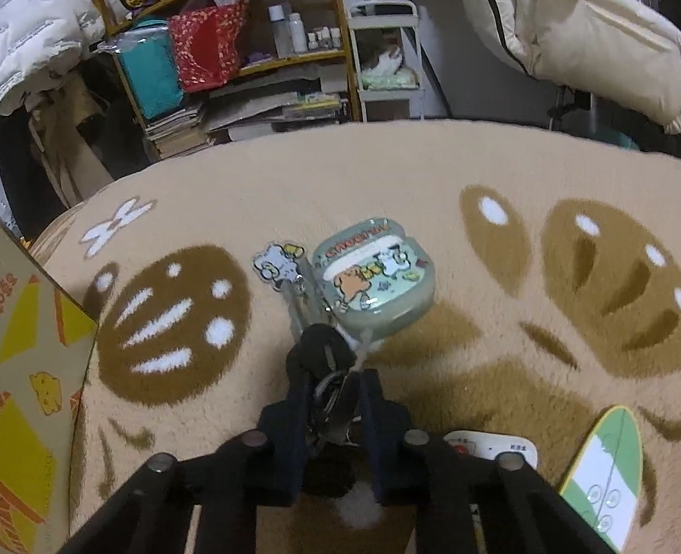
Question: Give the depth of the green cartoon case @ (375, 282) relative to the camera.
Answer: 0.141 meters

Question: How far away from the viewer does the spot at pixel (357, 296) sit?
Answer: 0.140 meters

Question: What is the true 3D distance from the spot at pixel (195, 157) to the green cartoon case @ (375, 282)?
Answer: 0.316 meters

Question: Guess how far the spot at pixel (104, 393) is from the lens.
Answer: 0.140 meters

Question: What's the distance between the spot at pixel (104, 393) and the spot at pixel (401, 313)?
Answer: 0.180 meters

